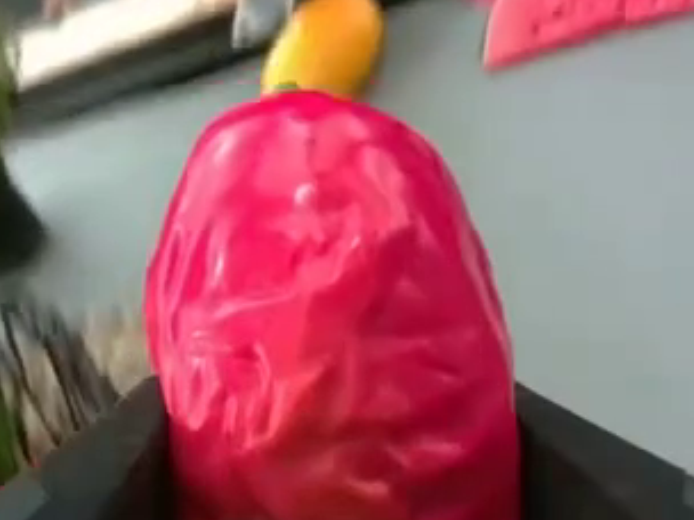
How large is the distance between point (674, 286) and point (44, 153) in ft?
1.577

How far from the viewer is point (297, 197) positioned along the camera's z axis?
89 millimetres

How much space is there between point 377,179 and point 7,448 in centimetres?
32.2

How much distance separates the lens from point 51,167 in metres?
0.580

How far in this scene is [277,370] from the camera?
8.1cm

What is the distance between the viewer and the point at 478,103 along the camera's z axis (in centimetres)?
45.3

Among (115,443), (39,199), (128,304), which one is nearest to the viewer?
(115,443)

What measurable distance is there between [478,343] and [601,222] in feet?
0.999

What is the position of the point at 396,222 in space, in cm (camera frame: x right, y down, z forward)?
(0.5, -0.4, 8.7)

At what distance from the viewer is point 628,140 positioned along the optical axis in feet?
1.306

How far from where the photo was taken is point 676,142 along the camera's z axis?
1.270ft

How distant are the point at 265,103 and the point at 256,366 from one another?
38 millimetres

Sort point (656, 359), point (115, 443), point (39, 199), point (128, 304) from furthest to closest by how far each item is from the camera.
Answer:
point (39, 199), point (128, 304), point (656, 359), point (115, 443)

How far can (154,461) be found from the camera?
8.2cm

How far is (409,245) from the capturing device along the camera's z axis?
86 mm

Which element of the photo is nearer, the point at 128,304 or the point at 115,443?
the point at 115,443

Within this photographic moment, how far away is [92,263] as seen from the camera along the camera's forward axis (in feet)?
1.606

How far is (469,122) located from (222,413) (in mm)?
385

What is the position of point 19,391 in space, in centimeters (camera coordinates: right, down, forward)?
(-16.4, 6.6, 35.2)

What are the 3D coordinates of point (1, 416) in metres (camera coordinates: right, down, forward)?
(-0.171, 0.077, 0.346)

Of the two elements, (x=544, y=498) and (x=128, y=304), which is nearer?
(x=544, y=498)

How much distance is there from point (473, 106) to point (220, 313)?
0.390 m

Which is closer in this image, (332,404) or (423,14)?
(332,404)
